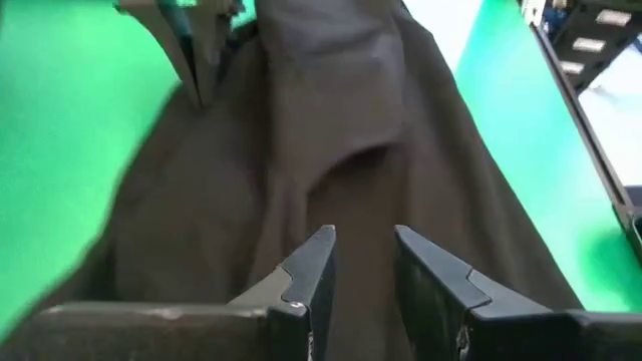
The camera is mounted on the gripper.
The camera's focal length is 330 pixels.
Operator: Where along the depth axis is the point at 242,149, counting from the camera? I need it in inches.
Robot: 9.1 in
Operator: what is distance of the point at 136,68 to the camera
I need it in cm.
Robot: 28.9 cm
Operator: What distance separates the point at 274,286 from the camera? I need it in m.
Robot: 0.064 m
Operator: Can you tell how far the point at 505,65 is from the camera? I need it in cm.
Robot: 34.5 cm
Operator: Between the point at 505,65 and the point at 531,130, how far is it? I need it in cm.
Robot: 9.3 cm
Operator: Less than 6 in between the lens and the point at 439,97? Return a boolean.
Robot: False
